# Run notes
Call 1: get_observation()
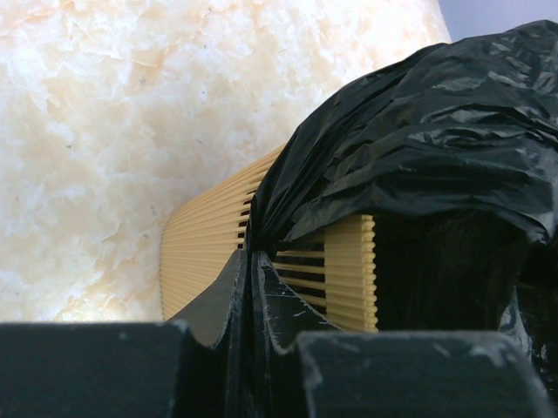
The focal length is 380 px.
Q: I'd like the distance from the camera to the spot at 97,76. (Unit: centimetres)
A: 35.1
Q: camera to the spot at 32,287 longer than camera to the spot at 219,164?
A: no
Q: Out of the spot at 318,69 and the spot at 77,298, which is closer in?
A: spot at 77,298
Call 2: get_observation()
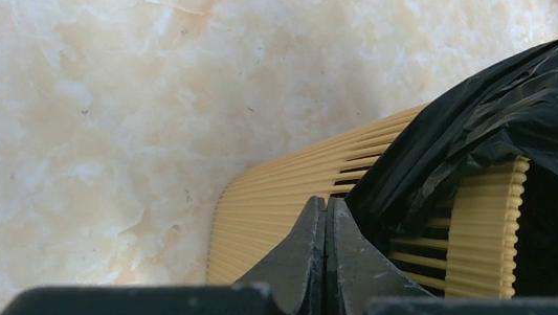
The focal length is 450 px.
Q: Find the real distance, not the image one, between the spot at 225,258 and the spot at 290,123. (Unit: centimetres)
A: 14.3
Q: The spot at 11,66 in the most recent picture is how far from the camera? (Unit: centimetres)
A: 32.9
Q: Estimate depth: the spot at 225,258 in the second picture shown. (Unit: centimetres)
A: 32.9
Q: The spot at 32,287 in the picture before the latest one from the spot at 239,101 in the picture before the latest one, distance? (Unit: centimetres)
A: 28.5
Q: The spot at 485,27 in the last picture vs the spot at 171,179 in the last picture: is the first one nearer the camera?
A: no
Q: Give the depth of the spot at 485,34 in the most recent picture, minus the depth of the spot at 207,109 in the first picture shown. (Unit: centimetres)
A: 12.5
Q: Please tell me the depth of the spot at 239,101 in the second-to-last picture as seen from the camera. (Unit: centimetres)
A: 43.5
